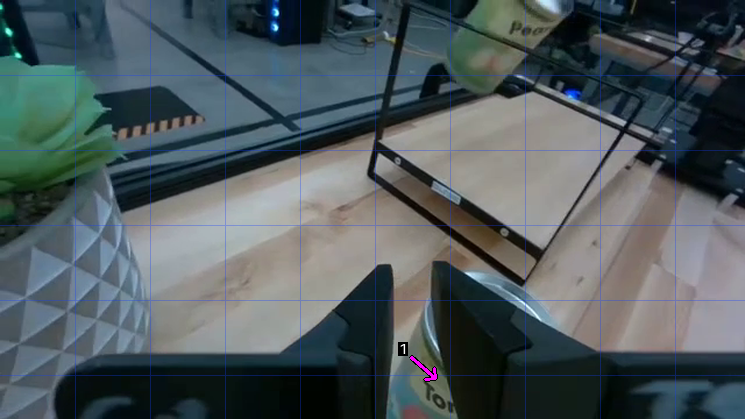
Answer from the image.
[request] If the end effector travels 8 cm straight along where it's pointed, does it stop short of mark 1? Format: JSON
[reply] {"result": false}
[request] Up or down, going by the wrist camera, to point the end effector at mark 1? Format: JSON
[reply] {"result": "down"}
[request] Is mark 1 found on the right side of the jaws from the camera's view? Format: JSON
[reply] {"result": true}
